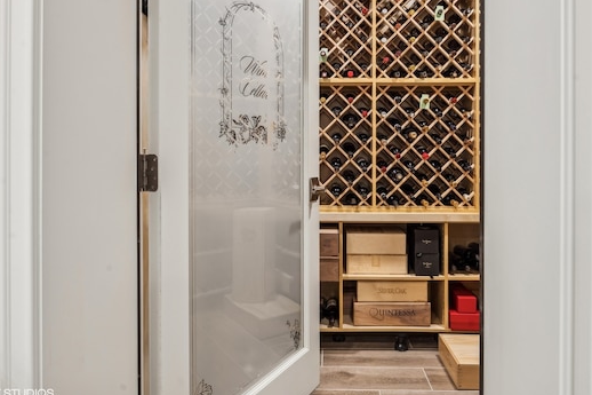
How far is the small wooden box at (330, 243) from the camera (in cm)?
268.8
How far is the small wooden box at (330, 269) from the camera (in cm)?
267.4
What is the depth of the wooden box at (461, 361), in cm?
227.1
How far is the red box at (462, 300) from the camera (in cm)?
267.2
